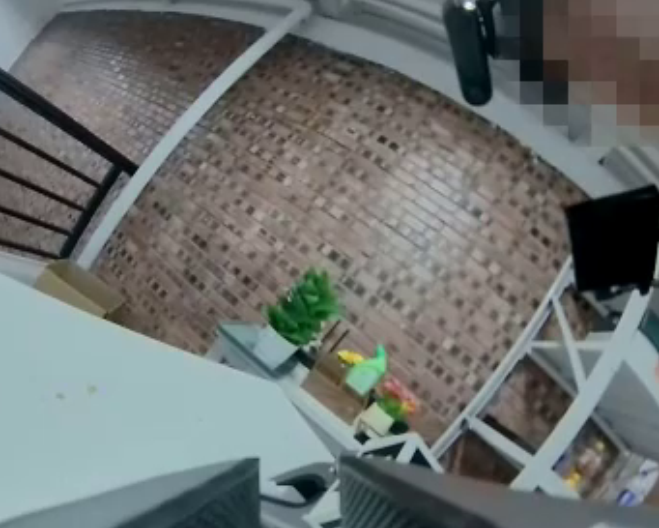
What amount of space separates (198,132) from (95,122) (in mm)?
1126

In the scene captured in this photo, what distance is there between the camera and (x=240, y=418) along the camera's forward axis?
38.9 cm

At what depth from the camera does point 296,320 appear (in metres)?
0.692

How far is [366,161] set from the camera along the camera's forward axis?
1.476 meters

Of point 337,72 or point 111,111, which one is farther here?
point 111,111

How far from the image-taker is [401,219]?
138.8 cm

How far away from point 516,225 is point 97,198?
88.44 inches

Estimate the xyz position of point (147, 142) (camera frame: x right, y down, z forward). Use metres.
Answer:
(-1.174, -0.861, 1.695)

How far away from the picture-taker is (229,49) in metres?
1.823

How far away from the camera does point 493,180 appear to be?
4.573 feet

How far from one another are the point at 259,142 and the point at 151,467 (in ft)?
5.387

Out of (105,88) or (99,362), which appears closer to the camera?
(99,362)

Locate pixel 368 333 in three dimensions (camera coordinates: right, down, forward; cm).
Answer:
(17.6, 30.5, 127.2)

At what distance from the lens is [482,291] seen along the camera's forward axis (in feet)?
4.165

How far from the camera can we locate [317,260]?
4.511ft

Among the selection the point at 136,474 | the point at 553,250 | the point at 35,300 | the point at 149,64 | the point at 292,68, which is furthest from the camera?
the point at 149,64

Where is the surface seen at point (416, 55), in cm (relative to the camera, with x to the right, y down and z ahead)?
(54.7, -127.4, 162.4)

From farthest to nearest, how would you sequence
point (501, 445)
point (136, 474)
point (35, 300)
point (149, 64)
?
point (149, 64), point (501, 445), point (35, 300), point (136, 474)

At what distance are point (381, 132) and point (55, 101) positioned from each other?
10.483 ft

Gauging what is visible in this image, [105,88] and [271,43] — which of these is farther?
[105,88]

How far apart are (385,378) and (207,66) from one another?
2.270 meters

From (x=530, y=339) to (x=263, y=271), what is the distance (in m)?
1.247

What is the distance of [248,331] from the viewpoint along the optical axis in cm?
85.8
